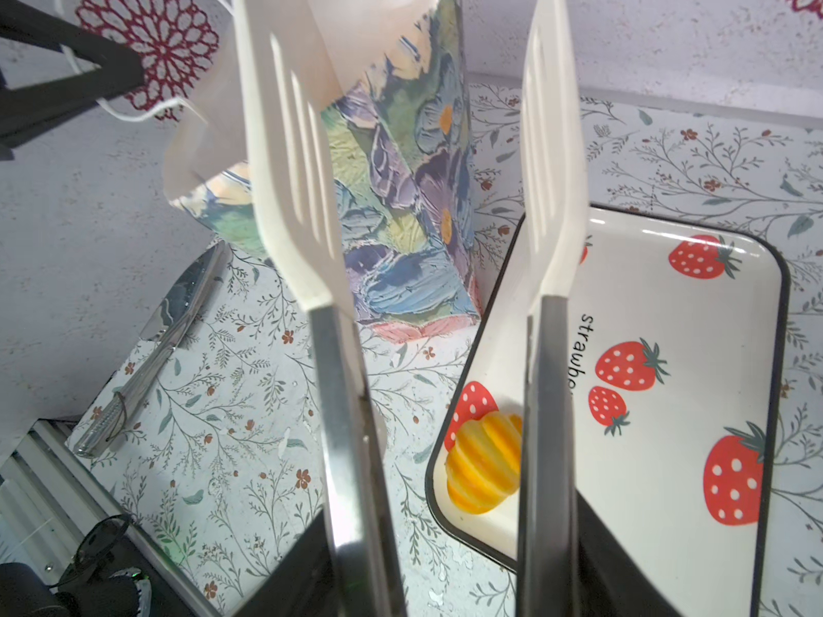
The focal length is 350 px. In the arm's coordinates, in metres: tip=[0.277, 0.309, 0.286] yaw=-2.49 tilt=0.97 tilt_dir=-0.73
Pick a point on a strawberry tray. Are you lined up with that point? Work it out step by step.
Strawberry tray: at (704, 330)
Going straight down, the gripper lands at: (529, 492)
Error right in the picture ≈ 0.182 m
Error up in the picture ≈ 0.130 m
Picture right, in the arm's axes = (cos(yaw), sin(yaw)) = (cos(-2.49), sin(-2.49)) = (-0.795, -0.606)
Picture up, in the arm's axes = (-sin(yaw), cos(yaw)) = (0.606, -0.795)
Move = error right × picture right + error up × picture up = 0.182 × (-0.795, -0.606) + 0.130 × (0.606, -0.795) = (-0.066, -0.214) m
New position = tip + move = (0.277, 0.309) + (-0.066, -0.214) = (0.211, 0.095) m
Length of the move = √((-0.066)² + (-0.214)²) = 0.224 m
Lined up (within 0.02 m)? 0.224 ≥ 0.02, so no
